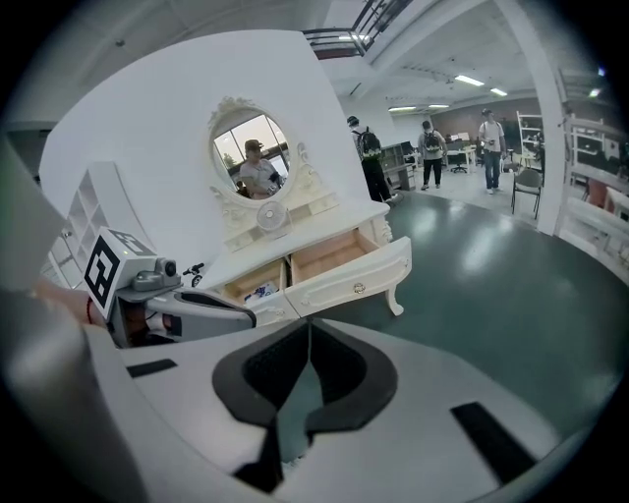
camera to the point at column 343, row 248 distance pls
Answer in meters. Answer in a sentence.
Relative to the camera, the point at column 343, row 248 sits at a depth of 0.681 m.
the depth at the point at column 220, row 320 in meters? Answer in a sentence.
The estimated depth of the point at column 220, row 320 from the camera is 0.115 m.
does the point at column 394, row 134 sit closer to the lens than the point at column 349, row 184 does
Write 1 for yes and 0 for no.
0
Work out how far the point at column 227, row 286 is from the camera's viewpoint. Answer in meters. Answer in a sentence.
In this image, the depth of the point at column 227, row 286 is roughly 0.636 m.
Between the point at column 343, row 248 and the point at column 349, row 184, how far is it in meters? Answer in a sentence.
The point at column 343, row 248 lies at a distance from the point at column 349, row 184 of about 0.505 m.
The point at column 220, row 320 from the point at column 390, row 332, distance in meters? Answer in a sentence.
As the crow flies, the point at column 220, row 320 to the point at column 390, row 332 is 1.033 m.
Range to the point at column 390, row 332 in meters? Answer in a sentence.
Relative to the camera, the point at column 390, row 332 sits at a depth of 0.823 m.
